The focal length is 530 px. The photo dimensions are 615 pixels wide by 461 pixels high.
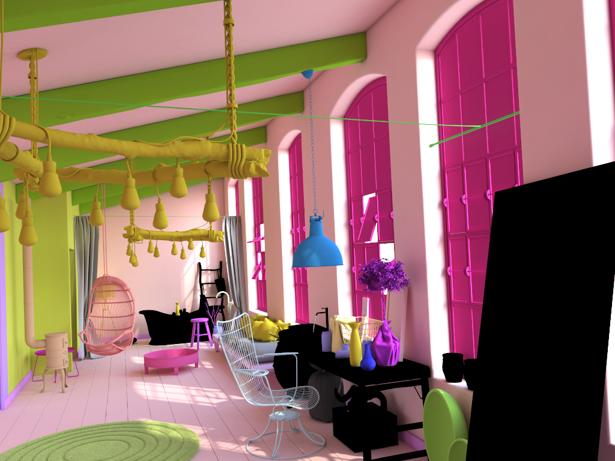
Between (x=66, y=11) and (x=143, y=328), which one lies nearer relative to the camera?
(x=66, y=11)

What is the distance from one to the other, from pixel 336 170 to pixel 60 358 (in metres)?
4.80

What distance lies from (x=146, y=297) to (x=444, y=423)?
9.70 m

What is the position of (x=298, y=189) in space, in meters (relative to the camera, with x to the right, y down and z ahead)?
(-0.14, -0.75, 8.51)

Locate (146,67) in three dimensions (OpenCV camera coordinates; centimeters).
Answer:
(-143, -150, 471)

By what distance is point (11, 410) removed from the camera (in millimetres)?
6754

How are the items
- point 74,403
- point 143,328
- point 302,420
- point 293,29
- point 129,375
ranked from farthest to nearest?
1. point 143,328
2. point 129,375
3. point 74,403
4. point 302,420
5. point 293,29

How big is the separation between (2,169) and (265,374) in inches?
160

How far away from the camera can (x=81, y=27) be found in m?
3.59

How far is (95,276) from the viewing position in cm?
1055

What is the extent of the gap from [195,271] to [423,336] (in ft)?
30.1

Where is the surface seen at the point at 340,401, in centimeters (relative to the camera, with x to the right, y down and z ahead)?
(34, 171, 550)

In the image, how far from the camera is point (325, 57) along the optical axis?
17.8ft

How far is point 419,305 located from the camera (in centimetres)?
475

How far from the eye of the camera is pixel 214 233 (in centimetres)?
854

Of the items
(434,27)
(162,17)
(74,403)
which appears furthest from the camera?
(74,403)

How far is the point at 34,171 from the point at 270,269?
653 centimetres

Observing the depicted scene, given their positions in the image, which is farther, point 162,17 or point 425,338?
point 425,338

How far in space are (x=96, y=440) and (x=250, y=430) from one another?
5.03 ft

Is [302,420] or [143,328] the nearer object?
[302,420]

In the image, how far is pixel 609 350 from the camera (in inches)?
116

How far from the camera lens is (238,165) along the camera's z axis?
10.1 ft

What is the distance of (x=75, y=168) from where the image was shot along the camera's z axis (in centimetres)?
372
